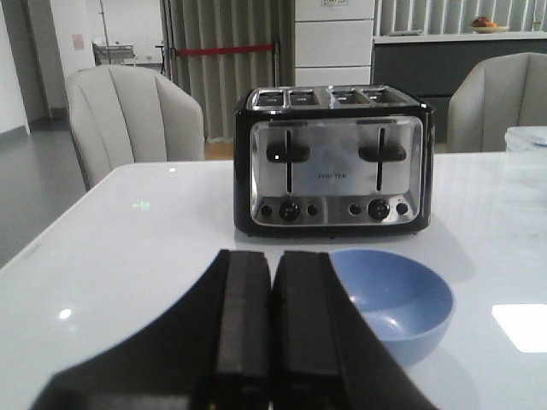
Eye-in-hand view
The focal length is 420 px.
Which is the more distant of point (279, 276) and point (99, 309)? point (99, 309)
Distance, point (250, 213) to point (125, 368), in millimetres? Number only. 487
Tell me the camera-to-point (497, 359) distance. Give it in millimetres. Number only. 360
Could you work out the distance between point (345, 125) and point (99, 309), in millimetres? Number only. 347
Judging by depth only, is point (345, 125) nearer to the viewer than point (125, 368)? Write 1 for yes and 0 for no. 0
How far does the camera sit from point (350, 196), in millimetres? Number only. 547
